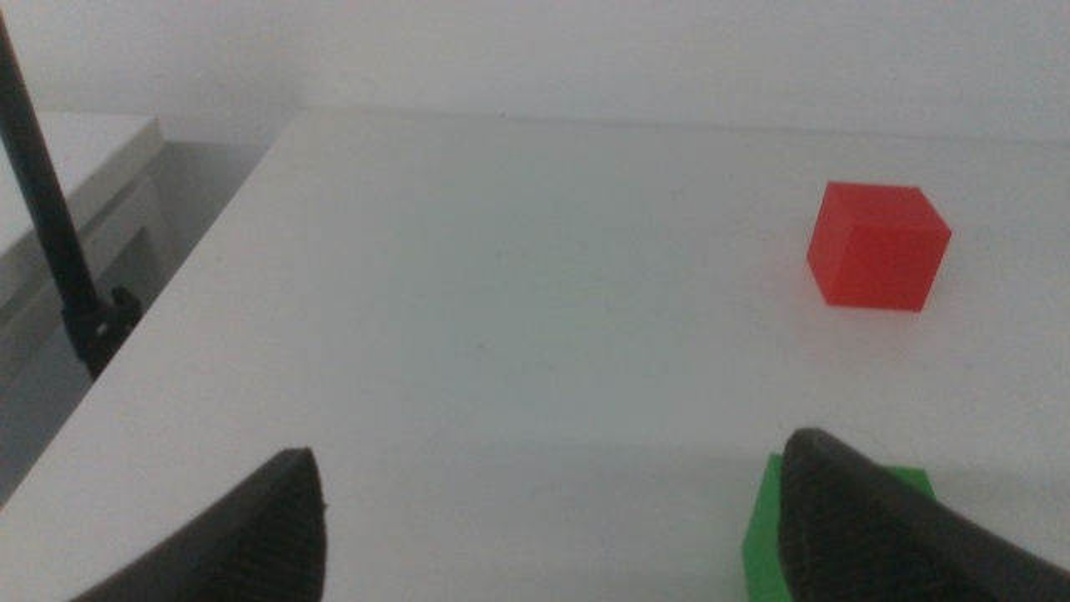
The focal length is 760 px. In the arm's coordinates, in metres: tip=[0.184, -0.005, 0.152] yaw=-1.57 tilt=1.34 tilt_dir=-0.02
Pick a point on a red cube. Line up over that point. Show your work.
Red cube: pixel (878, 246)
Spot straight below the gripper: below the picture
Error right in the picture ≈ 0.184 m
Error up in the picture ≈ 0.262 m
Picture right, in the arm's axes = (cos(yaw), sin(yaw)) = (cos(-1.57), sin(-1.57)) = (0.001, -1.000)
Picture up, in the arm's axes = (-sin(yaw), cos(yaw)) = (1.000, 0.001)
Move = error right × picture right + error up × picture up = 0.184 × (0.001, -1.000) + 0.262 × (1.000, 0.001) = (0.262, -0.184) m
New position = tip + move = (0.184, -0.005) + (0.262, -0.184) = (0.446, -0.189) m
Length of the move = √(0.262² + (-0.184)²) = 0.320 m
Already lined up (within 0.02 m)? 0.320 ≥ 0.02, so no
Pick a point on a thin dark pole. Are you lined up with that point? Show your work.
Thin dark pole: pixel (49, 218)
Spot straight below the gripper: below the picture
Error right in the picture ≈ -0.267 m
Error up in the picture ≈ 0.301 m
Picture right, in the arm's axes = (cos(yaw), sin(yaw)) = (cos(-1.57), sin(-1.57)) = (0.001, -1.000)
Picture up, in the arm's axes = (-sin(yaw), cos(yaw)) = (1.000, 0.001)
Move = error right × picture right + error up × picture up = -0.267 × (0.001, -1.000) + 0.301 × (1.000, 0.001) = (0.301, 0.267) m
New position = tip + move = (0.184, -0.005) + (0.301, 0.267) = (0.485, 0.262) m
Length of the move = √(0.301² + 0.267²) = 0.402 m
Lined up (within 0.02 m)? 0.402 ≥ 0.02, so no
